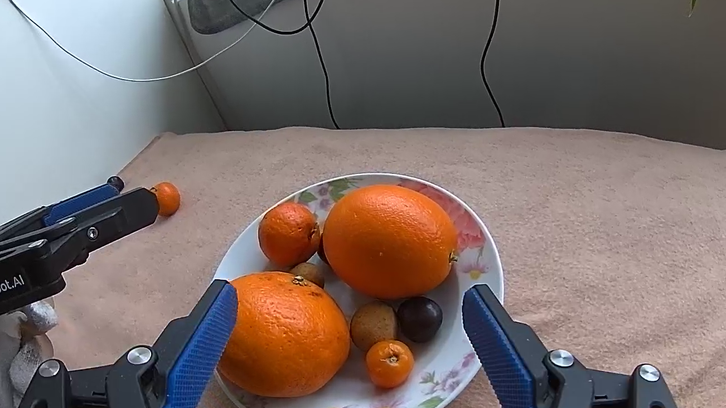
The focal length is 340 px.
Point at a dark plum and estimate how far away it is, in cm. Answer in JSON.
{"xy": [420, 318], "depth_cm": 16.8}
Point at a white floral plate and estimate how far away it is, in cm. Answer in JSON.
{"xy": [445, 375], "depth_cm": 14.0}
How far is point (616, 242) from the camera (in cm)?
17.9
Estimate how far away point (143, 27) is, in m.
0.444
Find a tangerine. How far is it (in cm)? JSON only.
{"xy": [288, 232], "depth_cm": 20.6}
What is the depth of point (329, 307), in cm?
16.1
